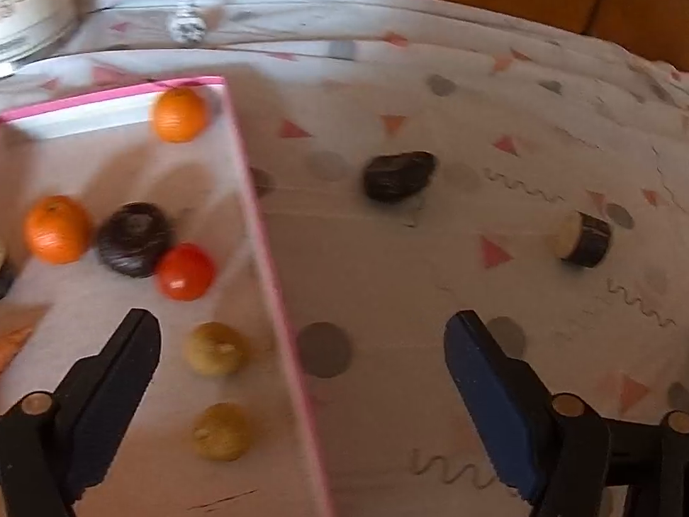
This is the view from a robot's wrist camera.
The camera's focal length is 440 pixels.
> To reach the tomato near 186,271, does the kettle need to go left or right, judging by the image?
a) right b) left
a
> The tomato near 186,271 is fixed. To meet it, should the kettle go farther from the camera or closer to the camera? Select one of those two.
a) closer b) farther
a
> Tell me whether the tomato near 186,271 needs to go down or up in the image to reach the kettle.
a) down b) up
b
